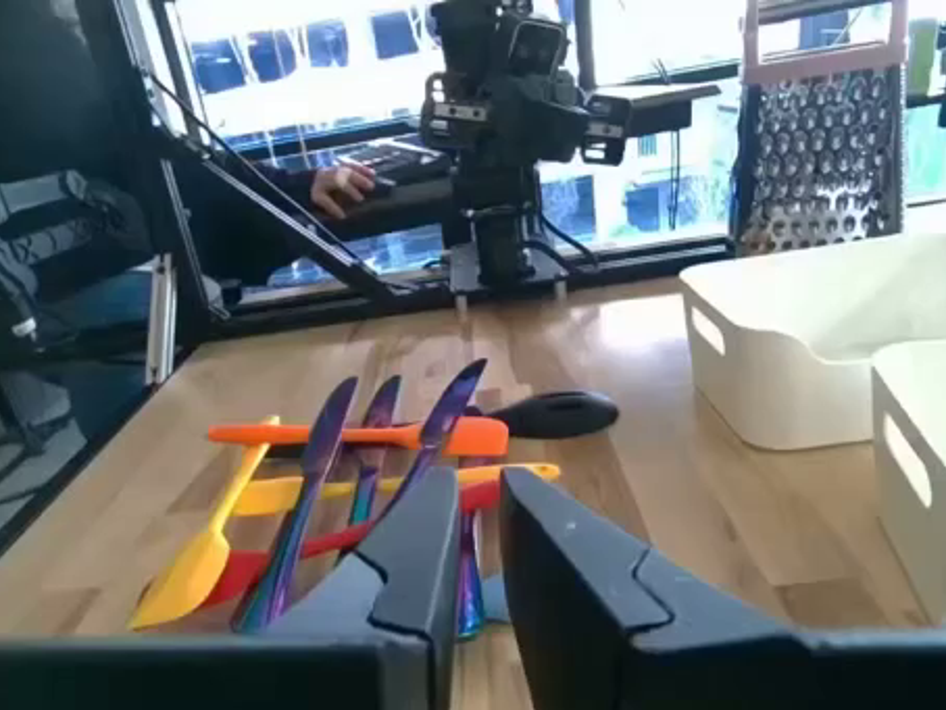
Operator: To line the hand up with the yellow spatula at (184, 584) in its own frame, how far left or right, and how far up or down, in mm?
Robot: Move 121 mm to the left and 147 mm down.
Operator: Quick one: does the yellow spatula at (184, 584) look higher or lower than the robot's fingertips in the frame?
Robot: In the frame, the yellow spatula at (184, 584) appears lower than the robot's fingertips.
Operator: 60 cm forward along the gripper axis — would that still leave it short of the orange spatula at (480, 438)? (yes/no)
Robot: No.
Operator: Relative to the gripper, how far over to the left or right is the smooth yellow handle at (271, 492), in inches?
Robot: My estimate is 3.9 in to the left.
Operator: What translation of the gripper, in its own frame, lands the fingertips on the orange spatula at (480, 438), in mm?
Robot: The fingertips will meet the orange spatula at (480, 438) after a gripper-frame move of 24 mm to the right, 121 mm down and 267 mm forward.
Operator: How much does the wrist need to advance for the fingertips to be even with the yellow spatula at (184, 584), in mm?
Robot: Roughly 164 mm ahead of the tips.
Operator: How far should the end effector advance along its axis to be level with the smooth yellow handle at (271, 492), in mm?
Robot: Around 249 mm to go.
